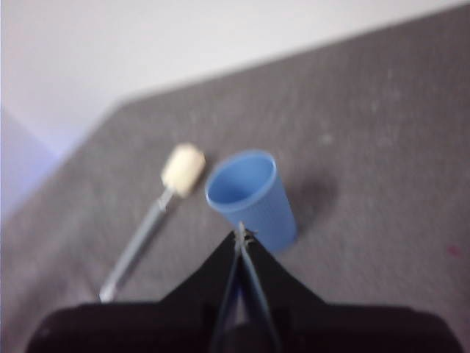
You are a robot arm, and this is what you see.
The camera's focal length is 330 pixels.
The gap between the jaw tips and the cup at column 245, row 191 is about 27.4 centimeters.
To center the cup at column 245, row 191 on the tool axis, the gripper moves 0.7 centimeters right and 9.4 centimeters down.
